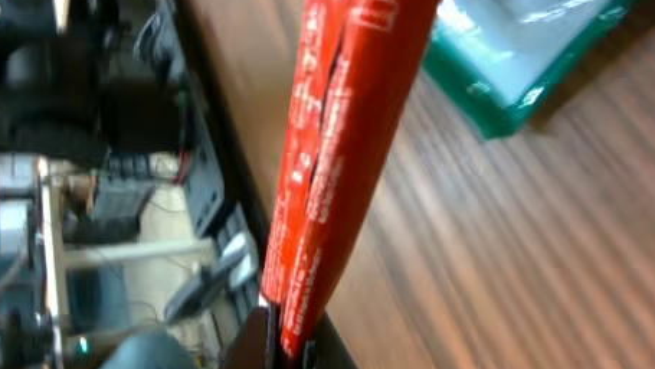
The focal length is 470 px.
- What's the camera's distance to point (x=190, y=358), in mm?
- 1087 millimeters
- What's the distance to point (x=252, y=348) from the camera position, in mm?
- 74 millimeters
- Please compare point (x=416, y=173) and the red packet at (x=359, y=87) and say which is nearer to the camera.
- the red packet at (x=359, y=87)
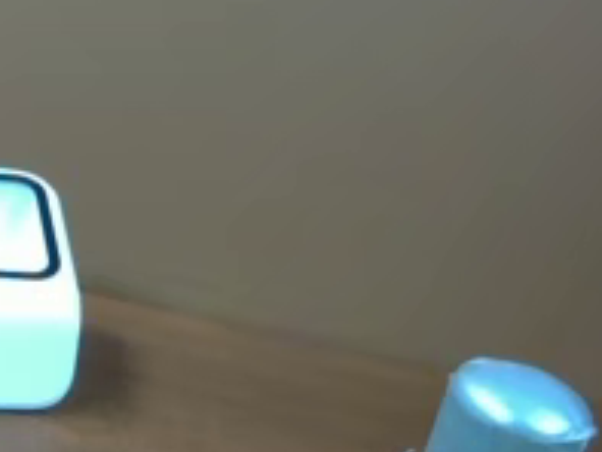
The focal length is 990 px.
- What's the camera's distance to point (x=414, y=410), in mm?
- 586 millimeters
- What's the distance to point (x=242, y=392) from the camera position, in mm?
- 552 millimeters
